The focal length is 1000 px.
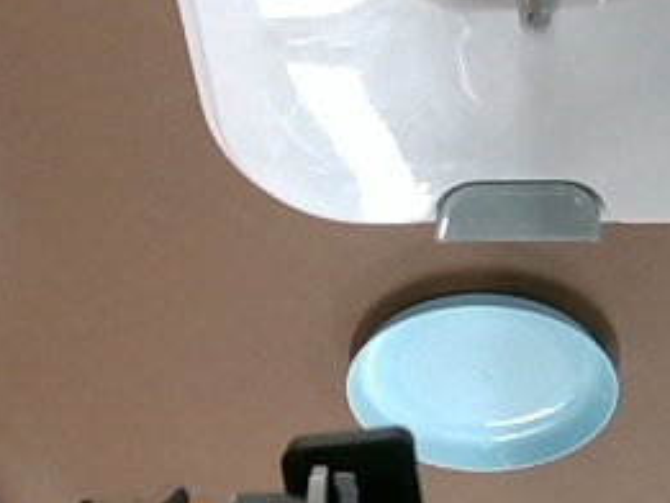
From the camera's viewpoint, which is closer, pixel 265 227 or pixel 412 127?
pixel 412 127

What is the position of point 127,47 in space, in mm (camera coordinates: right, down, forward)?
(-113, -111, 537)

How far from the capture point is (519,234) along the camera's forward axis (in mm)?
396

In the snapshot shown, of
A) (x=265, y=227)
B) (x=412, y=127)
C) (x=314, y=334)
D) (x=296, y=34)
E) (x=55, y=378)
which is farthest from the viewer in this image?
(x=55, y=378)

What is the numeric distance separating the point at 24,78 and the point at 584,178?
33.0 centimetres

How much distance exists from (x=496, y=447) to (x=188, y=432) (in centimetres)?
23.8

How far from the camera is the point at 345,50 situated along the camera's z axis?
34.8 centimetres

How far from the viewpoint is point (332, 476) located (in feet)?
0.523

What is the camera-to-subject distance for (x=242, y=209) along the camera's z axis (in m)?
0.614

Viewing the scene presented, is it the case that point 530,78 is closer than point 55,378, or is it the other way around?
point 530,78

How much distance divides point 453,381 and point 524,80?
38.3 cm

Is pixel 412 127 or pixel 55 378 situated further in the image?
pixel 55 378

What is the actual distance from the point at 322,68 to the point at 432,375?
38.5 cm

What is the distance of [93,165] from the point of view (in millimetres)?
598

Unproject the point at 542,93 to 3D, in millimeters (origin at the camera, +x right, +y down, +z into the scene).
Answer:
(75, -57, 354)

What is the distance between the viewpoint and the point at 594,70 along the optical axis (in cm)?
34.5

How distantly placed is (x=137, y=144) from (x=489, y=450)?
0.349m

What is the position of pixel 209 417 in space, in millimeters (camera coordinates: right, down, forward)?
(-96, 126, 769)

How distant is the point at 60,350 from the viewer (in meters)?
0.724

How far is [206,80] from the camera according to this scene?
362mm

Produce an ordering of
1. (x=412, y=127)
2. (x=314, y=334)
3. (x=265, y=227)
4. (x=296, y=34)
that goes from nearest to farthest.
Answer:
(x=296, y=34) → (x=412, y=127) → (x=265, y=227) → (x=314, y=334)

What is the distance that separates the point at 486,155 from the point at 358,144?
0.161ft

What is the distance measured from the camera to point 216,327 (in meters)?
0.695
